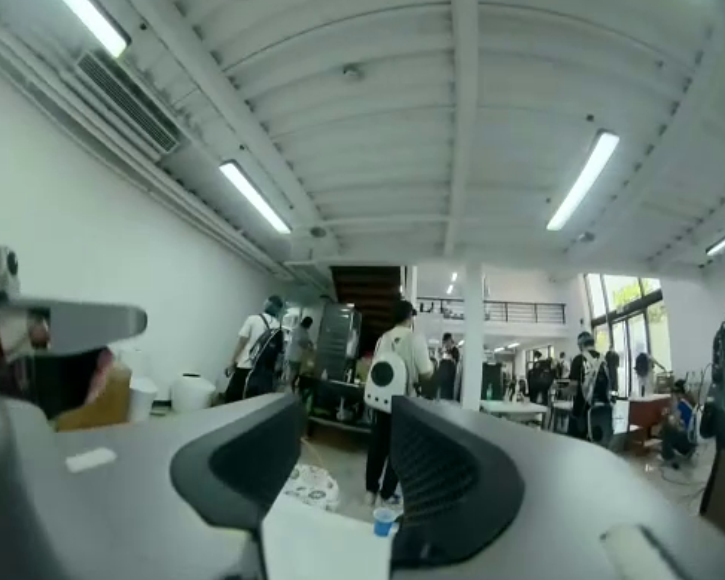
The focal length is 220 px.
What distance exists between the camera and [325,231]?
8.232ft

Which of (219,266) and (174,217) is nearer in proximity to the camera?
(174,217)

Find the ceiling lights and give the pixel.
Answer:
(584, 183)

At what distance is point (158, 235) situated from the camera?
2.06 m

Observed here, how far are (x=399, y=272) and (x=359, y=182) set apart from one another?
1.93 m

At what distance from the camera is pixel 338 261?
11.452ft

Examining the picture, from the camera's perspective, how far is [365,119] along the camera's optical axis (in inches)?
58.80

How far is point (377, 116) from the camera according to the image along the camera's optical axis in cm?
146.2

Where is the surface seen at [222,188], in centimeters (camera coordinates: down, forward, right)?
(-126.0, 231.3, -171.1)

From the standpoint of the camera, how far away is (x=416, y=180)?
206.4cm

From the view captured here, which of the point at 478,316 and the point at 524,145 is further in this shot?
the point at 478,316

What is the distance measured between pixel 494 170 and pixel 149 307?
3.92 meters

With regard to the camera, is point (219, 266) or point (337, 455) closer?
point (337, 455)

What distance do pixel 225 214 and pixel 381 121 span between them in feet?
8.37

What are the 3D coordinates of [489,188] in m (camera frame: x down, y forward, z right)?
(-1.005, 1.965, 1.268)

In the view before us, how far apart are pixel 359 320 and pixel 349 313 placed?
0.941ft

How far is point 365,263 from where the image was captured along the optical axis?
3.51 m

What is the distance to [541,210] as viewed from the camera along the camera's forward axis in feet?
6.79
